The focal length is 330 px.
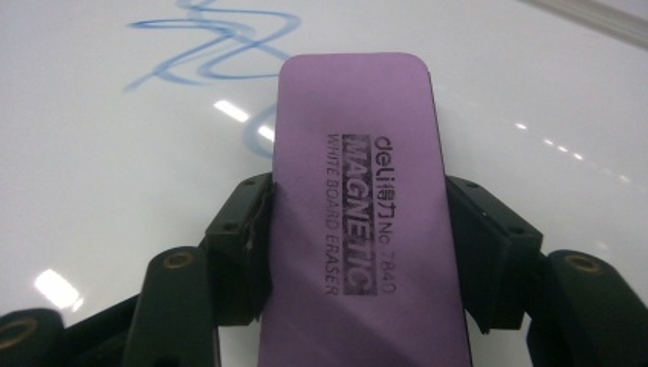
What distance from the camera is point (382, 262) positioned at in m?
0.08

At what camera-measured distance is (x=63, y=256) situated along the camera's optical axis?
0.381 ft

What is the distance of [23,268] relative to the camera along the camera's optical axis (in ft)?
0.38

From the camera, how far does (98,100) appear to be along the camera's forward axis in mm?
141

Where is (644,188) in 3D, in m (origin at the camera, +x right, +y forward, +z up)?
(0.125, 0.129, -0.002)

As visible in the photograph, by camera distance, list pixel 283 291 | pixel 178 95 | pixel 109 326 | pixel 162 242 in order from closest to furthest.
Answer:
pixel 109 326, pixel 283 291, pixel 162 242, pixel 178 95

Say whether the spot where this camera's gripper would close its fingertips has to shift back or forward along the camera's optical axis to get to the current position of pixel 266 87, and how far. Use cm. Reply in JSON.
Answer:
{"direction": "forward", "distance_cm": 3.1}

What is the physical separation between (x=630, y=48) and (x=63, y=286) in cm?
25.6

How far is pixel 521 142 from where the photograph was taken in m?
0.14

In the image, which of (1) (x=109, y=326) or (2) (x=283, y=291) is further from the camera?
(2) (x=283, y=291)

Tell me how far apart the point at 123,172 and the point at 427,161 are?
0.369 feet

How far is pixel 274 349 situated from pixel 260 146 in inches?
3.10

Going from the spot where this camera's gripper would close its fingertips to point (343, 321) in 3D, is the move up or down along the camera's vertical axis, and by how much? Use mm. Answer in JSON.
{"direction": "down", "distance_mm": 26}

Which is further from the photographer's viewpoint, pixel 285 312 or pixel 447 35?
pixel 447 35

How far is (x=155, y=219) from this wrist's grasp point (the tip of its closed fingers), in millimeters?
71

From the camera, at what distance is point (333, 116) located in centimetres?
9.9

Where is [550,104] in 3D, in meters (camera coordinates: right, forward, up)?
(0.098, 0.142, 0.034)

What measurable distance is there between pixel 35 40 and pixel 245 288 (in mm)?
167

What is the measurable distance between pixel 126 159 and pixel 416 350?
12.3 centimetres

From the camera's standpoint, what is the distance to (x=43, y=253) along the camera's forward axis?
11.7cm

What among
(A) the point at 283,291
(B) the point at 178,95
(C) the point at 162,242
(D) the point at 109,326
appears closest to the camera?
(D) the point at 109,326

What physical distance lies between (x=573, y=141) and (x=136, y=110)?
18.2 centimetres

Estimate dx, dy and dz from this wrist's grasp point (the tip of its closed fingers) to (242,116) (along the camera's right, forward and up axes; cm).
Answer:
(-4.3, 2.6, 3.4)

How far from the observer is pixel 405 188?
90mm

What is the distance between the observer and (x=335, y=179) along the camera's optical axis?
0.09 metres

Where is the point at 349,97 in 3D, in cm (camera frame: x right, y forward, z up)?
(0.8, 10.1, 2.6)
